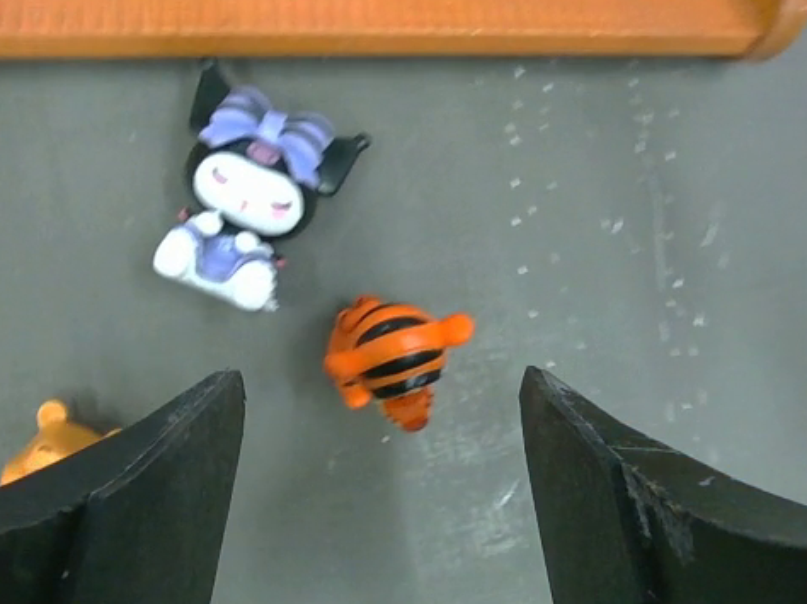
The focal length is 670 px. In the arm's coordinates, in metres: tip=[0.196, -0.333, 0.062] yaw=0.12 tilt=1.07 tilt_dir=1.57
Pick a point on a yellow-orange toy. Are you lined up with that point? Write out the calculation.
Yellow-orange toy: at (387, 347)
Where the gripper would land if lowered vertically: (375, 388)
Error right in the picture ≈ 0.002 m
Error up in the picture ≈ 0.009 m
Picture right, in the arm's axes = (cos(yaw), sin(yaw)) = (cos(0.12), sin(0.12)) = (0.993, 0.120)
Picture up, in the arm's axes = (-sin(yaw), cos(yaw)) = (-0.120, 0.993)
Move = error right * picture right + error up * picture up = 0.002 * (0.993, 0.120) + 0.009 * (-0.120, 0.993) = (0.001, 0.009) m
New position = tip + move = (0.196, -0.333) + (0.001, 0.009) = (0.197, -0.324) m
Length of the move = sqrt(0.001^2 + 0.009^2) = 0.009 m
Lined up (within 0.02 m)? 0.009 < 0.02, so yes
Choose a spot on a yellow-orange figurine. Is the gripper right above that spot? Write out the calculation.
Yellow-orange figurine: at (62, 438)
Where the gripper would land if lowered vertically: (375, 388)
Error right in the picture ≈ -0.073 m
Error up in the picture ≈ -0.012 m
Picture right, in the arm's axes = (cos(yaw), sin(yaw)) = (cos(0.12), sin(0.12)) = (0.993, 0.120)
Picture up, in the arm's axes = (-sin(yaw), cos(yaw)) = (-0.120, 0.993)
Move = error right * picture right + error up * picture up = -0.073 * (0.993, 0.120) + (-0.012) * (-0.120, 0.993) = (-0.071, -0.021) m
New position = tip + move = (0.196, -0.333) + (-0.071, -0.021) = (0.125, -0.354) m
Length of the move = sqrt((-0.071)^2 + (-0.021)^2) = 0.074 m
Lined up (within 0.02 m)? 0.074 >= 0.02, so no
